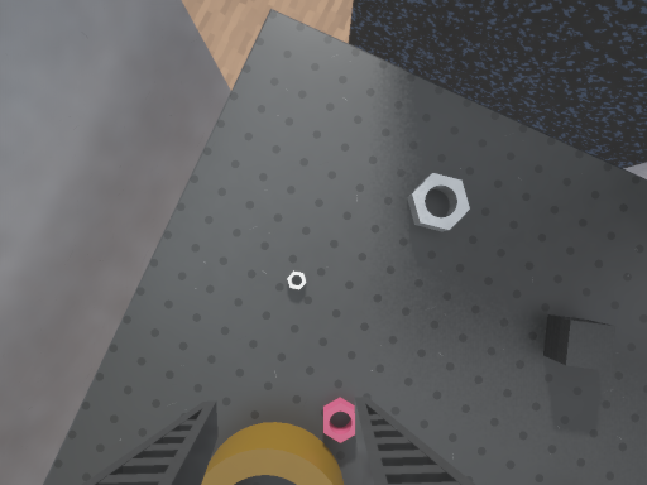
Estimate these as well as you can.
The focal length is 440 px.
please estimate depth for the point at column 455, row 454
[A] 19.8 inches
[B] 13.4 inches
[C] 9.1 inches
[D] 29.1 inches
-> [B] 13.4 inches
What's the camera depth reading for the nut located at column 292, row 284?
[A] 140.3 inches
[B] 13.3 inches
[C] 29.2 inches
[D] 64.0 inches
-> [B] 13.3 inches
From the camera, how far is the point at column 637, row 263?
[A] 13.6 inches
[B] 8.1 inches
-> [A] 13.6 inches
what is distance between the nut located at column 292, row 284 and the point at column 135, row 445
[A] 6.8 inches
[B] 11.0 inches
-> [A] 6.8 inches
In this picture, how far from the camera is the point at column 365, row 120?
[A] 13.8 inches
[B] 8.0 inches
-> [A] 13.8 inches
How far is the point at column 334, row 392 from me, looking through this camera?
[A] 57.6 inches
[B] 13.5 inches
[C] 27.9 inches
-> [B] 13.5 inches
